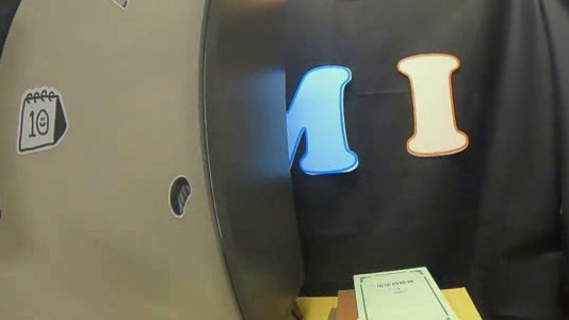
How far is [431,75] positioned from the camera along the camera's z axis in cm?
78.2

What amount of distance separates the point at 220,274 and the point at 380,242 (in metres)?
0.562

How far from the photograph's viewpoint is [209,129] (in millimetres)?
387

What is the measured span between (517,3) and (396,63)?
41.0 cm

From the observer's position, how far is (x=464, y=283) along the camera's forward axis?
773 mm

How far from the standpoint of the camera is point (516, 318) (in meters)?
0.685

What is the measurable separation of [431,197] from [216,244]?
1.985 ft

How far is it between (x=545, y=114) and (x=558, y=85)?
0.307ft

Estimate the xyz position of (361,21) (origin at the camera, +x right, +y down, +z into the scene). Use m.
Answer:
(0.174, -0.420, 0.824)

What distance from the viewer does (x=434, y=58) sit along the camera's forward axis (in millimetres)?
779

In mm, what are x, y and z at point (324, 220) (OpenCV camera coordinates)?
(100, 174, 851)

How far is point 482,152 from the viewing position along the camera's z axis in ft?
2.473

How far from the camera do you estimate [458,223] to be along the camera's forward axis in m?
0.773

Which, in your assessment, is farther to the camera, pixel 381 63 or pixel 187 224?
pixel 381 63

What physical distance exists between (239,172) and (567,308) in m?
0.853

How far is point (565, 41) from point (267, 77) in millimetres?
706

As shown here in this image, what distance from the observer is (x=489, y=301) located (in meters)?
0.745

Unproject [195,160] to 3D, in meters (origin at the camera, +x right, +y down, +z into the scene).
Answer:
(-0.100, -0.001, 0.370)

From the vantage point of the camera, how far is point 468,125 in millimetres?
757

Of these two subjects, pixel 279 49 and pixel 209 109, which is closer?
pixel 209 109

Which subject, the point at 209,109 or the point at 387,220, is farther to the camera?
the point at 387,220
